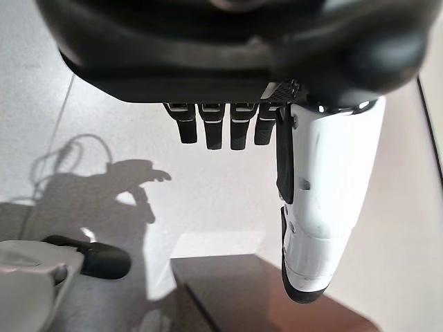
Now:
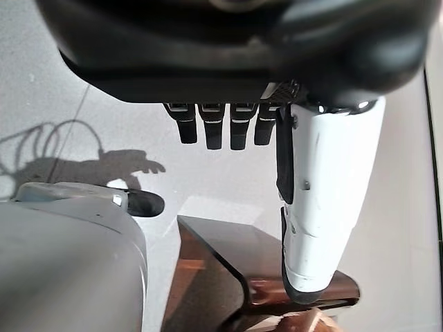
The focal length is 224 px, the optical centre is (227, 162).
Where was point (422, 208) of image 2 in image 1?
[433, 201]
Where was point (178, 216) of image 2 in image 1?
[171, 260]
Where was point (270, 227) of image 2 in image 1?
[274, 254]
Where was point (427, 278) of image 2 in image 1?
out of view
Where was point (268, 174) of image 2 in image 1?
[265, 194]
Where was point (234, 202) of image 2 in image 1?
[233, 231]
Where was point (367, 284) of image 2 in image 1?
[388, 294]
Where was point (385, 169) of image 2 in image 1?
[388, 166]
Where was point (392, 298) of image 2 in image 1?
[416, 303]
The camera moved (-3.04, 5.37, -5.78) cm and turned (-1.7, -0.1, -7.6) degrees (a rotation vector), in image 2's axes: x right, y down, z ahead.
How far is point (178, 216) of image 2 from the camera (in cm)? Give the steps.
Same point in image 1: (171, 260)
Lens distortion: small
Corrected for the turn = (171, 260) rotated by (1.7, 0.1, 7.6) degrees = (160, 244)
Disparity in y = 244 - 216 = 28 px
Pixels from centre = 244 - 162 = 82 px
Depth = (focal length × move down - pixels from centre × move ahead) / disparity = (224 × 5.37 - 82 × (-5.78)) / 28 = (1202.88 - (-473.96)) / 28 = 1676.84 / 28 = 59.9 cm
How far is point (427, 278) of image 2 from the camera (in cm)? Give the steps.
Same point in image 1: out of view, so can't triangulate
Depth by eye ≈ 117.5 cm
